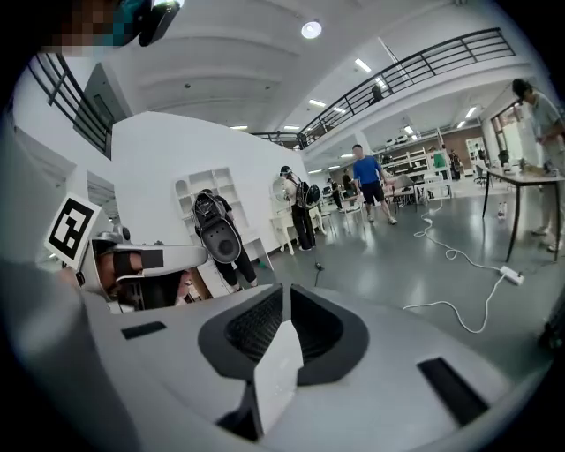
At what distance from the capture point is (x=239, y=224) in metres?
2.354

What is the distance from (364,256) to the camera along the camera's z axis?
66.70 inches

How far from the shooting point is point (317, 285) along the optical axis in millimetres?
1480

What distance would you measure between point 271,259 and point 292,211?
3.560 feet

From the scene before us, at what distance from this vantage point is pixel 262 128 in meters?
7.450

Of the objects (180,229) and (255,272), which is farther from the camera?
(255,272)

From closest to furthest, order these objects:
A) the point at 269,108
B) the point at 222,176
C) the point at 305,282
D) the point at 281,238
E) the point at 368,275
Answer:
the point at 368,275 < the point at 305,282 < the point at 222,176 < the point at 281,238 < the point at 269,108

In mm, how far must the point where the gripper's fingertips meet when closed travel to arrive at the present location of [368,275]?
1632

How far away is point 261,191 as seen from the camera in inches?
106.93

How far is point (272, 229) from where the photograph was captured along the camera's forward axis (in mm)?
2827

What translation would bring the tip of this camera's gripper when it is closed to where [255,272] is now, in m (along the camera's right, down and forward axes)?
(-0.523, 0.857, 2.216)

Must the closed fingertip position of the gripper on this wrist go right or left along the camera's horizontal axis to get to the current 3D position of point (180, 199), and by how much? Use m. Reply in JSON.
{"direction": "left", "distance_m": 1.658}

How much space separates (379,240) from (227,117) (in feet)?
27.827

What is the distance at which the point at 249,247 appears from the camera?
8.520 feet

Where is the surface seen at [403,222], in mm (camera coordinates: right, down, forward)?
(2317, 5, 2080)

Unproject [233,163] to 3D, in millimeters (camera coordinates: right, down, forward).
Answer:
(-1001, -1156, 2396)

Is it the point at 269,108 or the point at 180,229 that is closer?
the point at 180,229

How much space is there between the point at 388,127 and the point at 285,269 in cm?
535.0

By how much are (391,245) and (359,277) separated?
31.94 inches

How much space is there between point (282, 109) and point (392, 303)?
8.010 meters

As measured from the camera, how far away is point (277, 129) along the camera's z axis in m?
6.828

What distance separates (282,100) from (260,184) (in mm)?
5717

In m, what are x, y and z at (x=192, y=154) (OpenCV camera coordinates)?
(-1.678, -1.245, 1.975)

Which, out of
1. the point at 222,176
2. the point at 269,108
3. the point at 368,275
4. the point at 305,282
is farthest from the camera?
the point at 269,108

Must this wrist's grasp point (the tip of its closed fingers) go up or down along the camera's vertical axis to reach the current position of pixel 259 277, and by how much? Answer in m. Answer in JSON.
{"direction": "down", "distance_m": 0.861}

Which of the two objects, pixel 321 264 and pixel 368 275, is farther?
pixel 321 264

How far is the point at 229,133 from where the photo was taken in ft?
7.768
